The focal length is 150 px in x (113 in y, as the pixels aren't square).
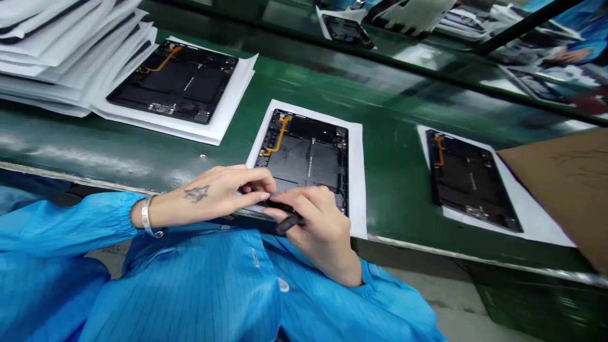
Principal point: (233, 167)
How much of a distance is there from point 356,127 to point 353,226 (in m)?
0.25

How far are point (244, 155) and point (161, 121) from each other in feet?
0.47

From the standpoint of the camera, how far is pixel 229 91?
0.27 m

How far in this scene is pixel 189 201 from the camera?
0.471 feet

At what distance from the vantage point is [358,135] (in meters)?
0.29

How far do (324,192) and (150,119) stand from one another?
267 millimetres

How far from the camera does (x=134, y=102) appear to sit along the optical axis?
9.02 inches

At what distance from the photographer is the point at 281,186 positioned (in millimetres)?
225

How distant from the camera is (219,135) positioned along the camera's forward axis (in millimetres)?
232

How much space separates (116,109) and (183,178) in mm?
171

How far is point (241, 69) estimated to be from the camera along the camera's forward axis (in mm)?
294

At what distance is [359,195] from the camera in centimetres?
23.4

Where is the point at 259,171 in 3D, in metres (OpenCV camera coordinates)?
(0.028, 0.005, 0.160)

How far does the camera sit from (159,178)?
0.21m

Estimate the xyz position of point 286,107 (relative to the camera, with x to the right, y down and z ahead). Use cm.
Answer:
(10.4, -15.6, 29.6)

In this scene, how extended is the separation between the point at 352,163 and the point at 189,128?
11.23 inches

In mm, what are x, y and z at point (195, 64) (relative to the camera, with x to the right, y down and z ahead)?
(-74, -265, 292)

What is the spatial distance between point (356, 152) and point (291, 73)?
0.997 feet

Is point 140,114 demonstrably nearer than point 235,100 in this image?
Yes
